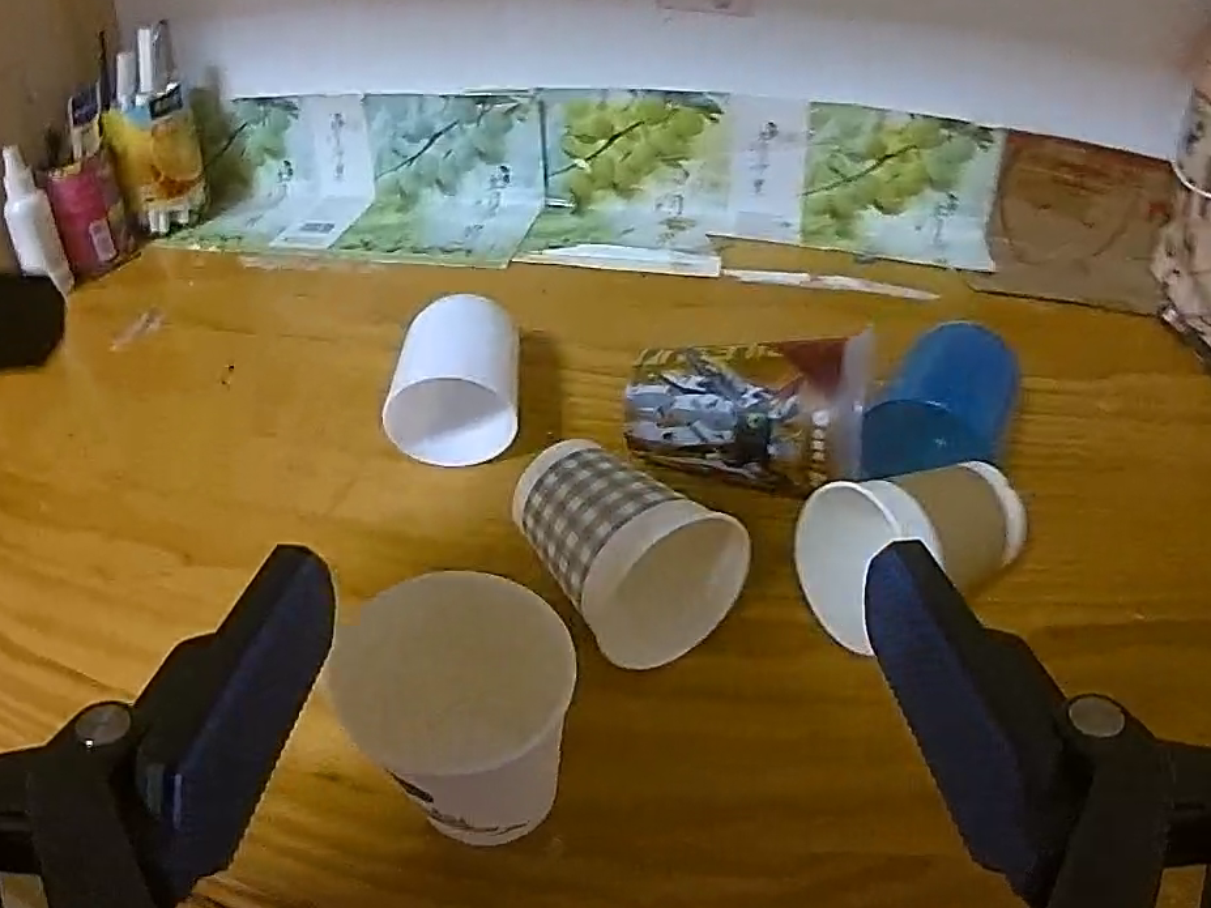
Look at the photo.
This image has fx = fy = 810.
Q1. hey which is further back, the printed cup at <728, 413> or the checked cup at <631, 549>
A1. The printed cup

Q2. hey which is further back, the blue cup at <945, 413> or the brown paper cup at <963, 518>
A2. The blue cup

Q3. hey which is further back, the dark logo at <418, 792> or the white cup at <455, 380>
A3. The white cup

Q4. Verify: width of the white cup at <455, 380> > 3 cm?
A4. Yes

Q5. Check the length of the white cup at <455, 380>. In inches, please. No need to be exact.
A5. Approx. 4 in

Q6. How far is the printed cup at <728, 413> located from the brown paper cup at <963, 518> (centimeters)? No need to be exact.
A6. Approx. 11 cm

